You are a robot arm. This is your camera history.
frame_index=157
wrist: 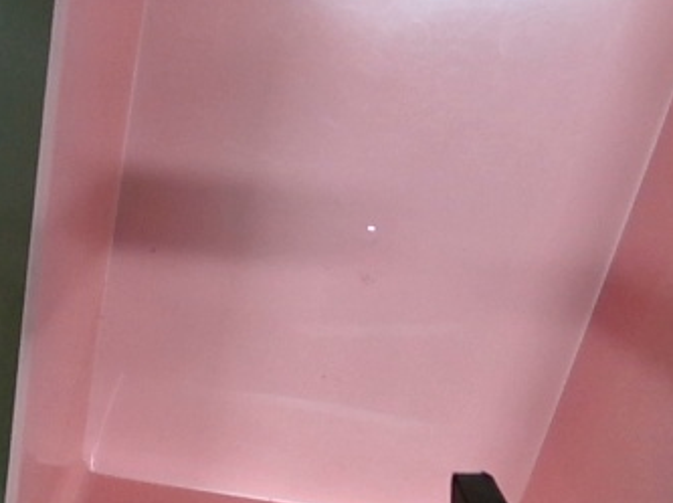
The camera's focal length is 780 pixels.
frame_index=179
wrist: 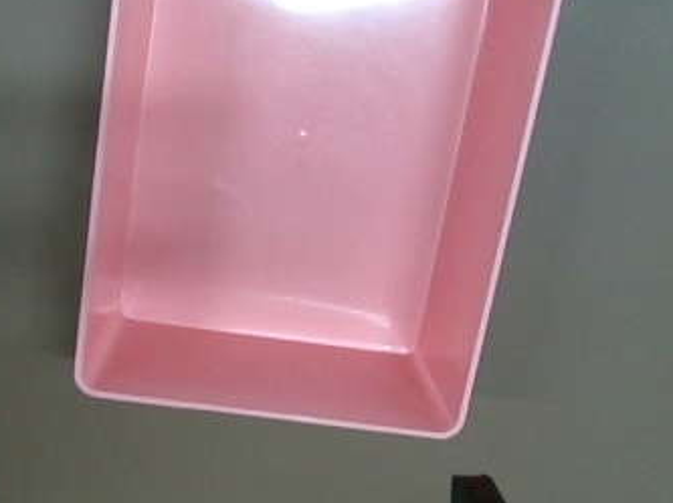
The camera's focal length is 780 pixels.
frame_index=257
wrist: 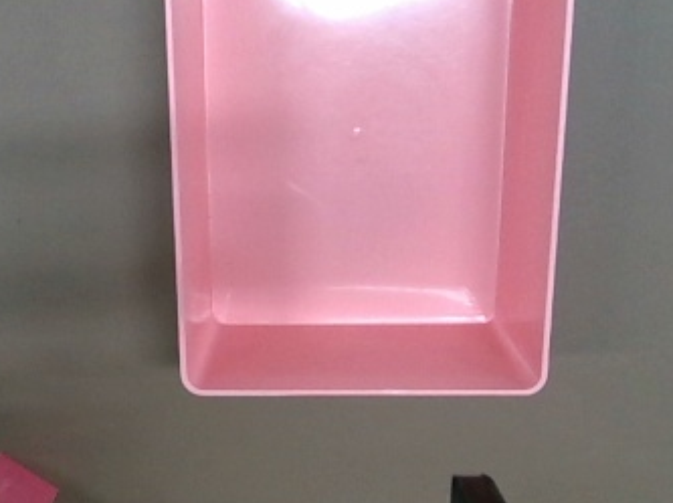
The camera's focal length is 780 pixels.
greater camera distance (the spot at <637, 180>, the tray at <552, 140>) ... the spot at <637, 180>
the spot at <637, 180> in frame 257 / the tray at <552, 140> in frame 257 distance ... 0.14 m
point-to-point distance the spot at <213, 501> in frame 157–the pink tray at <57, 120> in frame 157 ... 0.23 m
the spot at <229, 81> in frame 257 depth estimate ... 0.56 m
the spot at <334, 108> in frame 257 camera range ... 0.57 m
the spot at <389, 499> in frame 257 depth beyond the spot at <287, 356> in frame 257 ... 0.10 m
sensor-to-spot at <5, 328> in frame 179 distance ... 0.56 m
